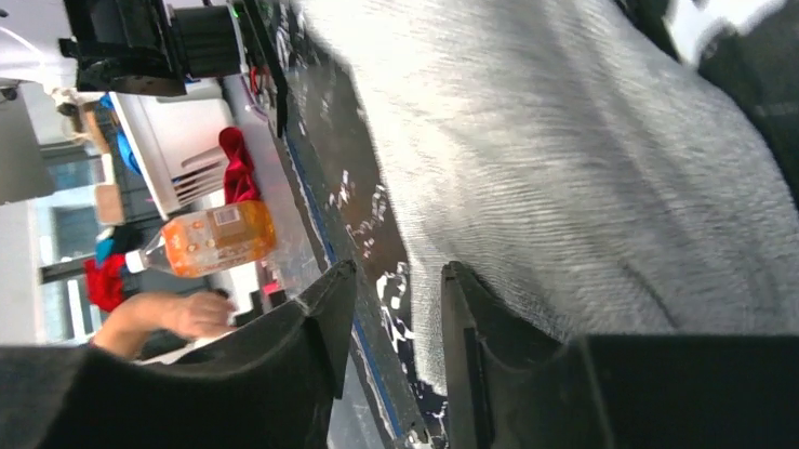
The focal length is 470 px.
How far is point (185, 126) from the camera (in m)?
0.742
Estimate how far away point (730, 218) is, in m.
0.072
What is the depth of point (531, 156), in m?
0.101
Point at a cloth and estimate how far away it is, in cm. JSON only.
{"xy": [241, 190], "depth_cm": 73.1}
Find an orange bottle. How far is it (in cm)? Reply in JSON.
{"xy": [213, 239], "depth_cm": 67.2}
